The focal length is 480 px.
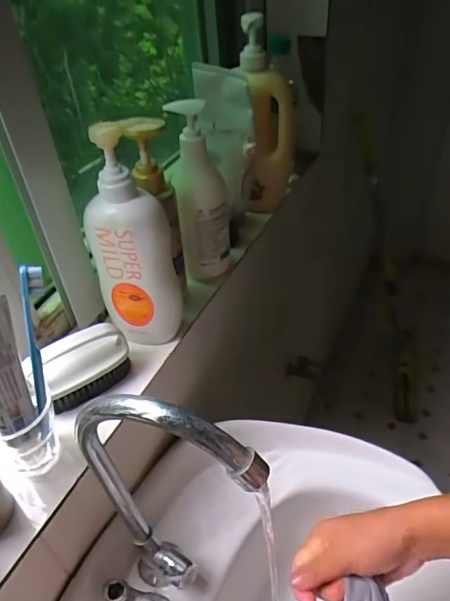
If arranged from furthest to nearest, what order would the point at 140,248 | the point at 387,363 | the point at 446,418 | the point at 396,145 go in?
the point at 387,363
the point at 446,418
the point at 396,145
the point at 140,248

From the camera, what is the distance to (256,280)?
66.25 inches

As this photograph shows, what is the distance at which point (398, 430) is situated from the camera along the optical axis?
1514 millimetres

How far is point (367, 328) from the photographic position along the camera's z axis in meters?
1.82

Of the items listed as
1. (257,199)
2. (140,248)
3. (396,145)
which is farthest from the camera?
(396,145)

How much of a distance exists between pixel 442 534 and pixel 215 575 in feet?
0.80

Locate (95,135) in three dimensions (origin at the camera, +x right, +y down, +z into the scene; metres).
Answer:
(-0.116, -0.146, 0.431)

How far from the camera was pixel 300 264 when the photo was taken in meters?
1.67

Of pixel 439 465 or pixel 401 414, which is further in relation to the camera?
pixel 401 414

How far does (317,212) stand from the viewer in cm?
146.7

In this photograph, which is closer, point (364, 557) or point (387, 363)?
point (364, 557)

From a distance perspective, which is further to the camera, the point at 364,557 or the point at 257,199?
the point at 257,199

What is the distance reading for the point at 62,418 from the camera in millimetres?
494

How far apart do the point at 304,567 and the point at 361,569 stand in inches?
2.00

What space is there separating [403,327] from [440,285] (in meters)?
0.32

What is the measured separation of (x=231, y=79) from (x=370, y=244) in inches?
48.11

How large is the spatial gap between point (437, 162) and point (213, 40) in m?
1.08

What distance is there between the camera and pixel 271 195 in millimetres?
789

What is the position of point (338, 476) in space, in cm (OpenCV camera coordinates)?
(14.1, 21.8, 59.1)

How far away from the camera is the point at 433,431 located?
1.52 meters

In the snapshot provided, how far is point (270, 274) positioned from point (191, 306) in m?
1.08

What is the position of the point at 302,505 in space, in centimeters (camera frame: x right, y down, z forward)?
(9.6, 25.3, 58.4)

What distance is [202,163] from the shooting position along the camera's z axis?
576mm
